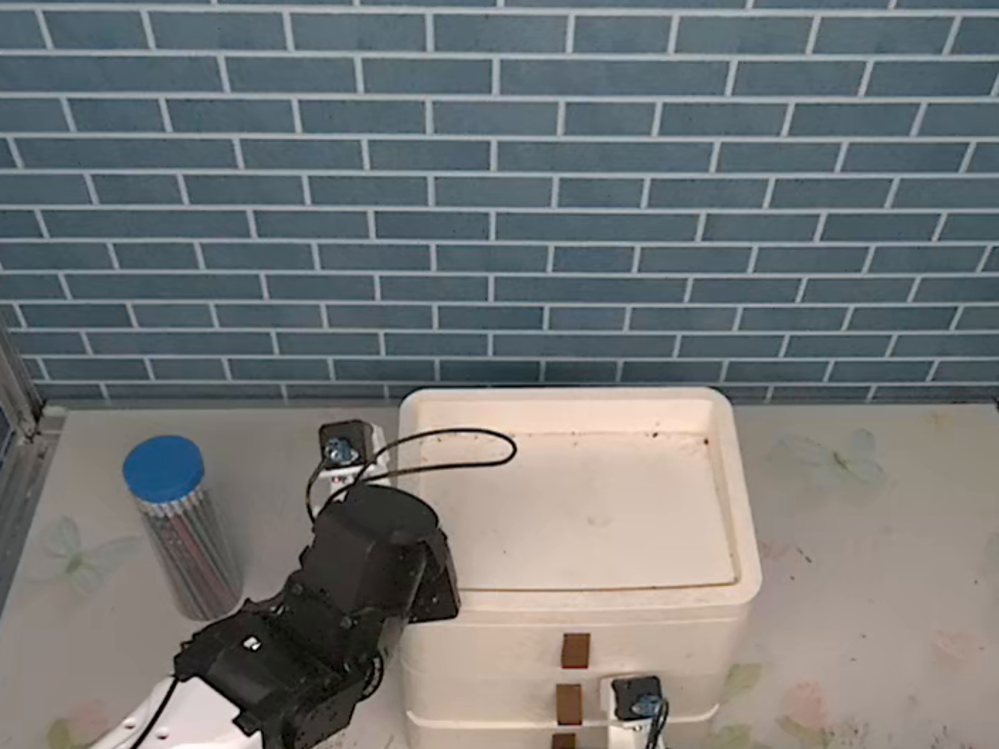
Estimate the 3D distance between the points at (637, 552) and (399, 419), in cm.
21.9
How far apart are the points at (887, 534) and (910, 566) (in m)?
0.052
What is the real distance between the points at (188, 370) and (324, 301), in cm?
20.3
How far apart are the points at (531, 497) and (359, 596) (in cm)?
28.1
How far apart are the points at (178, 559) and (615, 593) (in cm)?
43.3
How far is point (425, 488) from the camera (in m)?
0.842
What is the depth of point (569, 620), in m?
0.766
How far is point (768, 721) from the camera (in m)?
0.981
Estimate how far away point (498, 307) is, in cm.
115.8
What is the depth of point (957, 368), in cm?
124.1
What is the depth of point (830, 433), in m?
1.231
